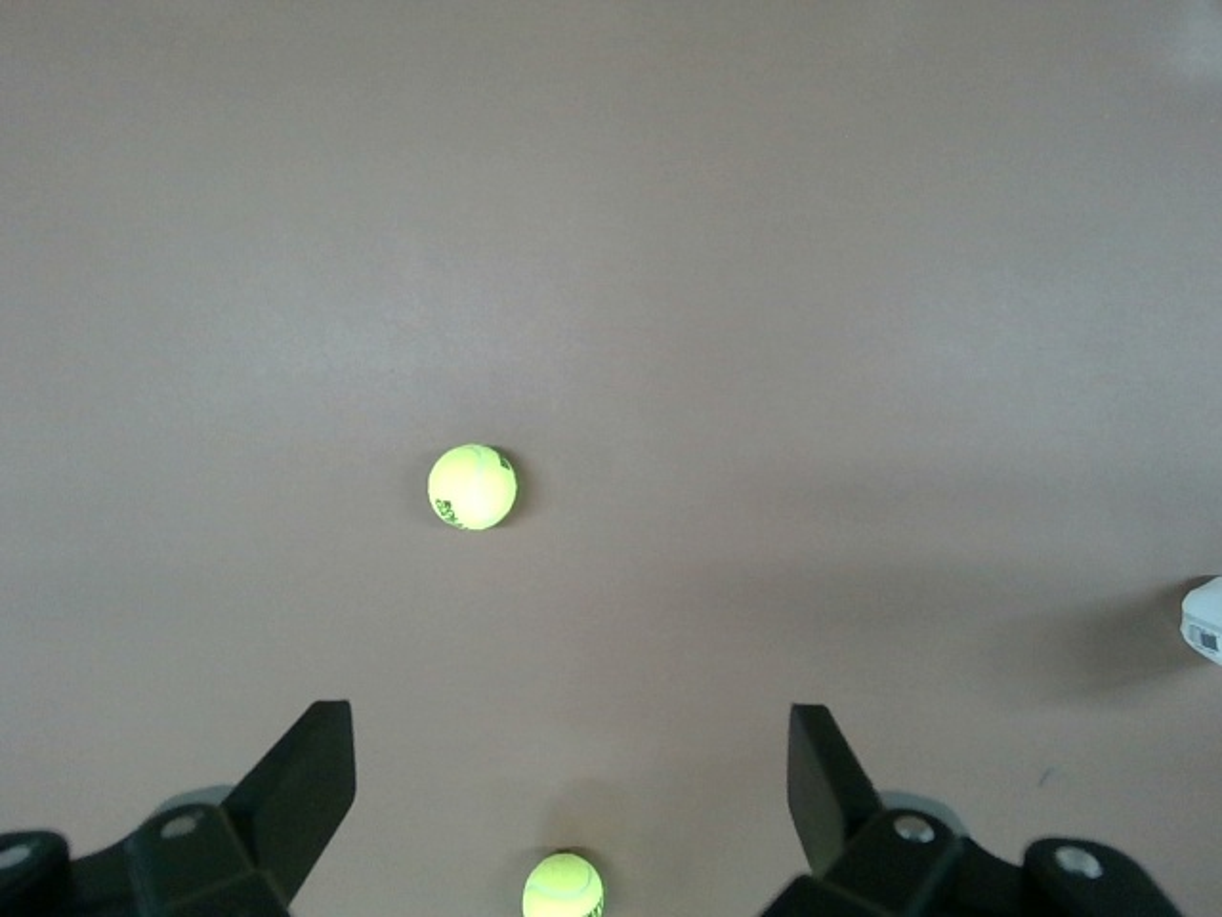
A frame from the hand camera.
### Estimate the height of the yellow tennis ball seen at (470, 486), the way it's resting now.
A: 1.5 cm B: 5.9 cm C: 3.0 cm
B

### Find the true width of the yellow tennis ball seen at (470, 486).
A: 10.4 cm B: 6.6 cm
B

